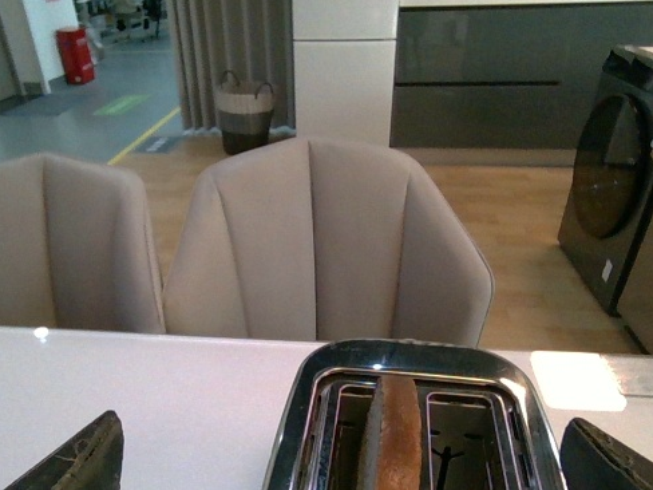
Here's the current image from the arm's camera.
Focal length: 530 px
<question>Are the gripper and the bread at (390, 489) aligned to within 50 mm? Answer yes or no.</question>
<answer>No.</answer>
<question>How much farther forward along the approach axis is the bread at (390, 489) than the fingertips?</question>
<answer>Along the tool axis, the bread at (390, 489) sits beyond the tool tip by 79 mm.</answer>
